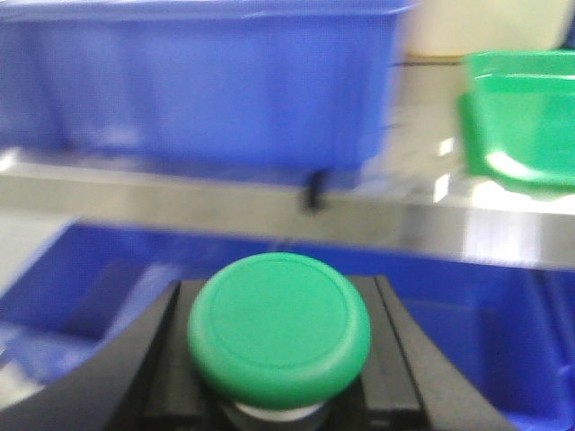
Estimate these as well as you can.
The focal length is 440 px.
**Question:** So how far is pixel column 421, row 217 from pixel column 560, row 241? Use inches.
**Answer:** approximately 4.2 inches

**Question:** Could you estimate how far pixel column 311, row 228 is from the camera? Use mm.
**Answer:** approximately 410 millimetres

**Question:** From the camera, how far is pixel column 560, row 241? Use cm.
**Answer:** approximately 35.3 centimetres

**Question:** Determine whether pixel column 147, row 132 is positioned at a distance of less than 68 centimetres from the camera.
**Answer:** yes

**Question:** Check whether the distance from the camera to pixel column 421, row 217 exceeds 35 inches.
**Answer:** no

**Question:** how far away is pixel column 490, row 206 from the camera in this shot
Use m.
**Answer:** approximately 0.352 metres

